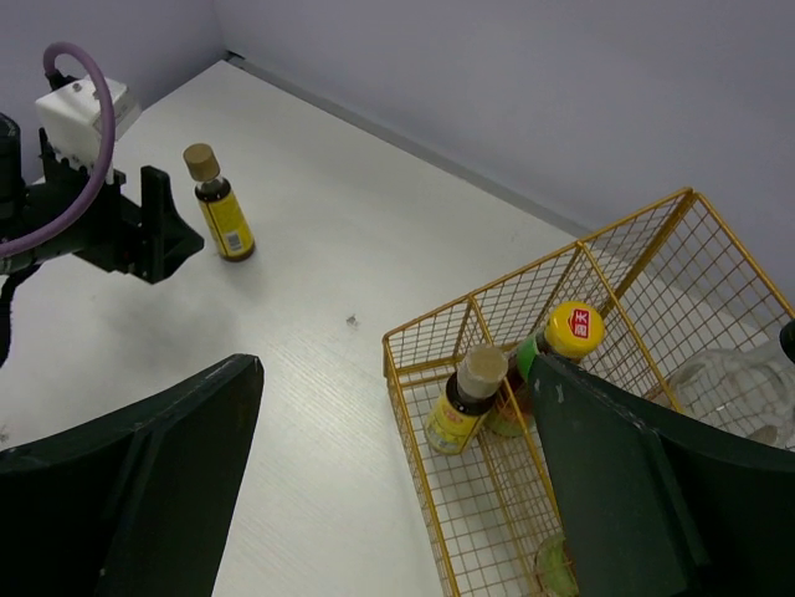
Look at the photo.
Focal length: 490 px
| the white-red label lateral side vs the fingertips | Right |
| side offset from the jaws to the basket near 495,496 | 9.2 cm right |
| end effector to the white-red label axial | 9.8 cm |
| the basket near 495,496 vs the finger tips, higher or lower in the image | Lower |
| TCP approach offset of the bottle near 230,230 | 32.2 cm |
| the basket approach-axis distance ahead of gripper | 7.2 cm |
